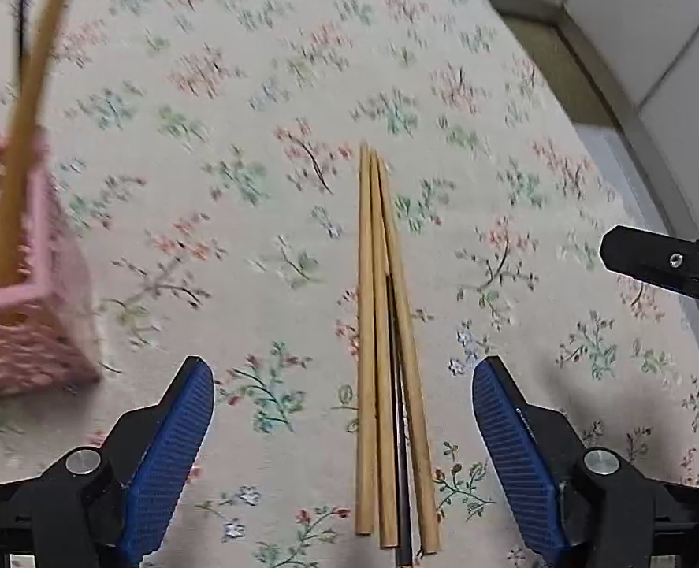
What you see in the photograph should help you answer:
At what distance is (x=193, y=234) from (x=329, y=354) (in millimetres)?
101

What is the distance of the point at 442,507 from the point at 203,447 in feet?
0.395

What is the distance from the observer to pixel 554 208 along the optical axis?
13.20 inches

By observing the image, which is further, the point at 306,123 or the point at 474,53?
the point at 474,53

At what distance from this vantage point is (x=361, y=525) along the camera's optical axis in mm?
210

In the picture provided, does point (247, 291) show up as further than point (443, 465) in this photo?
Yes

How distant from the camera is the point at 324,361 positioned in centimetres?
24.8

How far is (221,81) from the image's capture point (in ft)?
1.042

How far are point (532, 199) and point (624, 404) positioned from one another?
159 mm

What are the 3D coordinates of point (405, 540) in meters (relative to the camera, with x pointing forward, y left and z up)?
(0.209, -0.027, -0.123)

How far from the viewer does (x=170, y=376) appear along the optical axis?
0.745 ft

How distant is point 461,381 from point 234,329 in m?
0.124

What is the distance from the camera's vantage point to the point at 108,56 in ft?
1.005

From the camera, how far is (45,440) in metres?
0.195

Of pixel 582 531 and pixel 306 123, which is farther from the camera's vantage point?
pixel 306 123

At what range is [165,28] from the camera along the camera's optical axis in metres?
0.331

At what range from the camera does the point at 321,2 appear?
0.384 meters

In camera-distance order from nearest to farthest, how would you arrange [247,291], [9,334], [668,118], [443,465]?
[9,334]
[443,465]
[247,291]
[668,118]

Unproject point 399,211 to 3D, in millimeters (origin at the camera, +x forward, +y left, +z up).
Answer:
(303, -32, 45)

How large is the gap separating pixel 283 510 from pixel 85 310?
133mm

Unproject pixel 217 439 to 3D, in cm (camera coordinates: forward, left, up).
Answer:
(21.8, 6.2, -7.5)

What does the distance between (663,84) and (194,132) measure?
2.977 feet

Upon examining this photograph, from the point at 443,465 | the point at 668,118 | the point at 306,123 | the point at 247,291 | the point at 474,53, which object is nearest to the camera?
the point at 443,465
